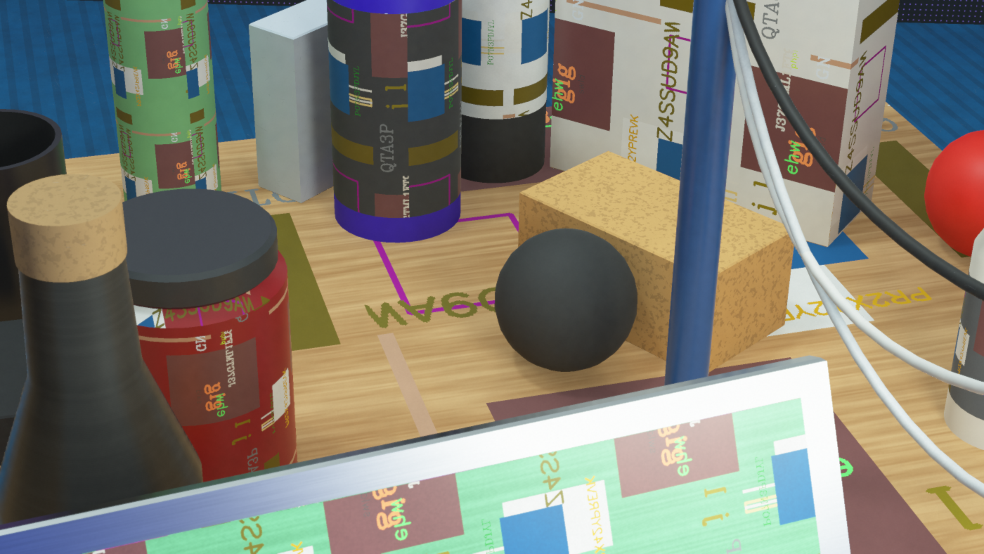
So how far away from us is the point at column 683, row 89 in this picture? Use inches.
36.5 in
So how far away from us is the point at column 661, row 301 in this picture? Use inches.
31.8 in
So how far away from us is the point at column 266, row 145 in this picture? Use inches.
37.5 in
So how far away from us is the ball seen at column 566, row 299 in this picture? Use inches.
30.4 in
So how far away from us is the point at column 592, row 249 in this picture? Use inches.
30.9 in
